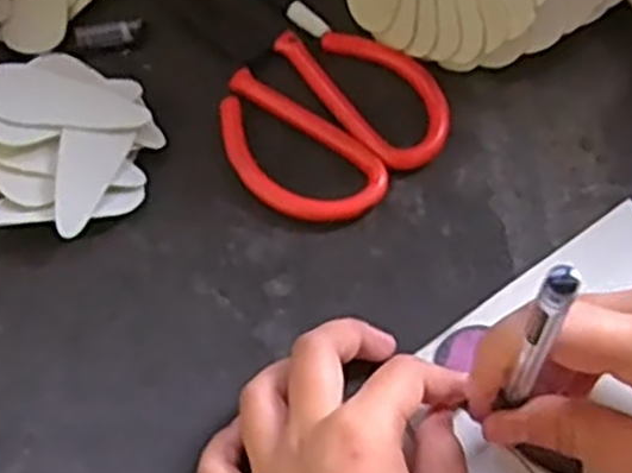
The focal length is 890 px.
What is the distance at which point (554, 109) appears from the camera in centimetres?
41.9

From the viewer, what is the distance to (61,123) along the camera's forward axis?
1.273 feet

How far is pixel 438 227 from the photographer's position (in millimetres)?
388

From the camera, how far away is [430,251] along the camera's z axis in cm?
38.2

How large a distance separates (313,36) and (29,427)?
0.743 feet

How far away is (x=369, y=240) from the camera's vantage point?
0.386 m

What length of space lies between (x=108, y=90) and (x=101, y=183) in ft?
0.149

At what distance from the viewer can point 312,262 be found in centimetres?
38.3

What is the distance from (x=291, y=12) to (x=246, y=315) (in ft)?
0.536

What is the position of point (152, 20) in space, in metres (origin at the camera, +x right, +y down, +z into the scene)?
(-0.082, -0.108, 0.448)

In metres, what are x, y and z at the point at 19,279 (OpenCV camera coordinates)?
(-0.128, 0.019, 0.376)

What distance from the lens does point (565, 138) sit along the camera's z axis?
1.349ft

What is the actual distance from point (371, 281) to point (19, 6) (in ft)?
0.748

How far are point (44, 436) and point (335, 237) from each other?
14.6 centimetres

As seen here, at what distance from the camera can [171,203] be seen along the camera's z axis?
39.6cm

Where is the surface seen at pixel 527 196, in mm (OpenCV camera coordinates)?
(93, -17, 396)

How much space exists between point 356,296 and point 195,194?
8.7 cm

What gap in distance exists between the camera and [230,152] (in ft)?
1.332
